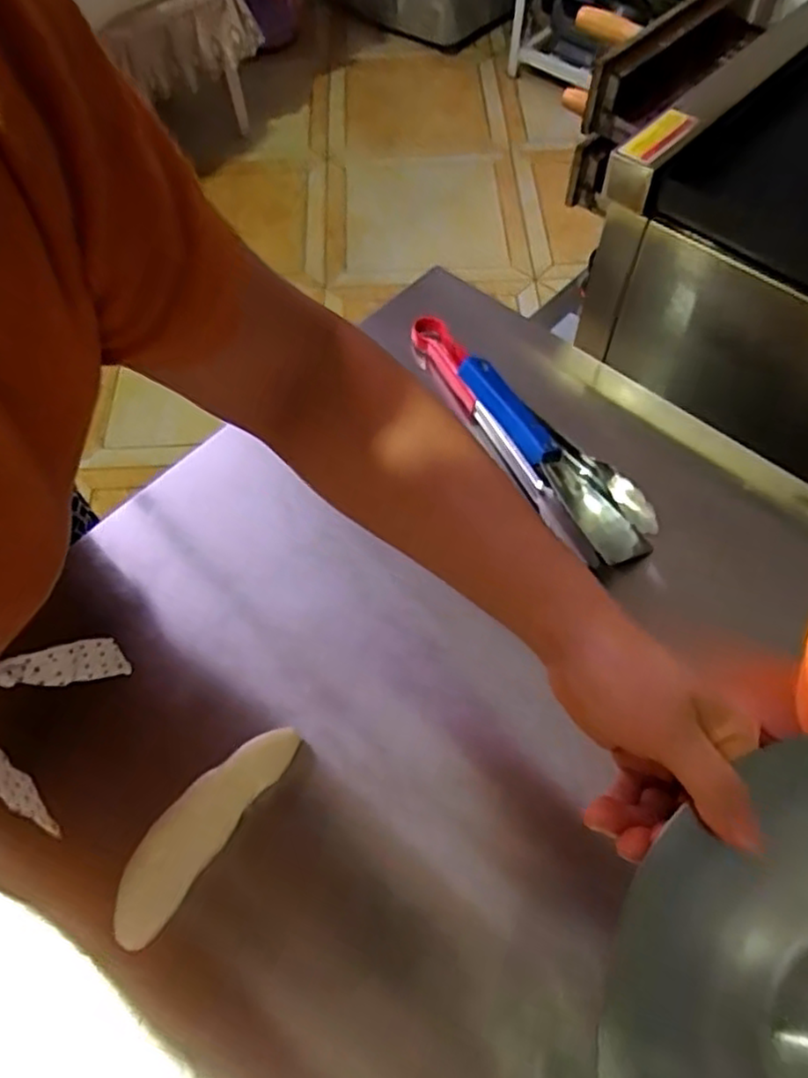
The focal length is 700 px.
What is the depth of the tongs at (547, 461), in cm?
58.2
